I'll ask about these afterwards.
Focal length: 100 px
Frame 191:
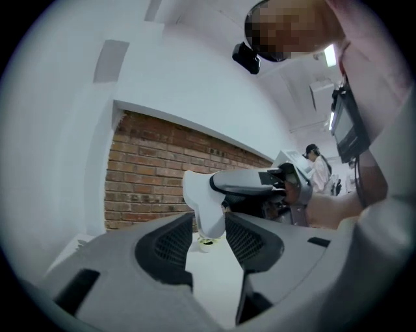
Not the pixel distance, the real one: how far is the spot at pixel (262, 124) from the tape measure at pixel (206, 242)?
144.4 centimeters
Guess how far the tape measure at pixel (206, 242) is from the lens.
32.4 centimeters
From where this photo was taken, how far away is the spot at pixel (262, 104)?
134.1 centimeters
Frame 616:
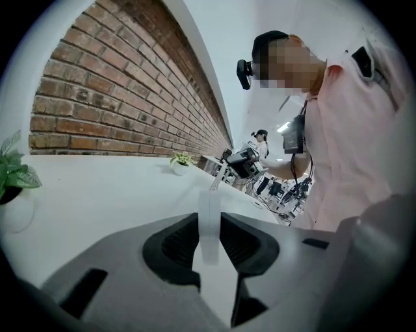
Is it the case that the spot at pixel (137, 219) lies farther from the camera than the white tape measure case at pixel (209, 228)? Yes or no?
yes
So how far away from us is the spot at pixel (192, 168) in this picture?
52.7 centimeters
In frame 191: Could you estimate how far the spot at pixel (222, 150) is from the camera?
91.2 centimeters
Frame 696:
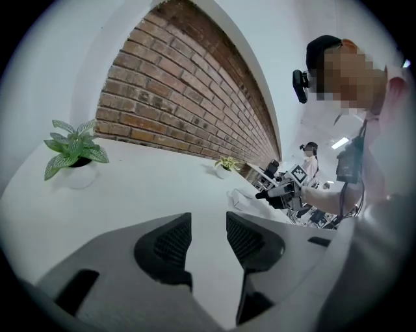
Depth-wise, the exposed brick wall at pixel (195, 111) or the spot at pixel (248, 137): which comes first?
the exposed brick wall at pixel (195, 111)
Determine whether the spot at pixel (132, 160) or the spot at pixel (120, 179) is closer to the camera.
the spot at pixel (120, 179)
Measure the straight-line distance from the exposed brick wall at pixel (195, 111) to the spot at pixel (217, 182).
42.9 centimeters
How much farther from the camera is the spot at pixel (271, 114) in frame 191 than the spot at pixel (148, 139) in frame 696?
107.9 centimeters
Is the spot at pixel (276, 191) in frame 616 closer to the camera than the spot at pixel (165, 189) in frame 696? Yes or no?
no
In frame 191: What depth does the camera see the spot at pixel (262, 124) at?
119.7 centimeters
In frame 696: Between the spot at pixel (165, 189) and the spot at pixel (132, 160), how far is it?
11.3 centimeters
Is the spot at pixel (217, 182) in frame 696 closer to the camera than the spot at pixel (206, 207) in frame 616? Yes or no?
no
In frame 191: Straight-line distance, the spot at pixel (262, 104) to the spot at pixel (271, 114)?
34.0 centimeters
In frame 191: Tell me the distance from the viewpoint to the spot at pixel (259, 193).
11.1 centimeters
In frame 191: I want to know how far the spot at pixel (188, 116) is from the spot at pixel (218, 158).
44.7 centimeters
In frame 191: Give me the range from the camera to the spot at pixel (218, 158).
87.5 centimeters
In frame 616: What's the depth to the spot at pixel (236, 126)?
229.2 centimeters
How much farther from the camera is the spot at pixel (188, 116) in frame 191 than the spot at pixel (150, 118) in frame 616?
8.9 centimeters
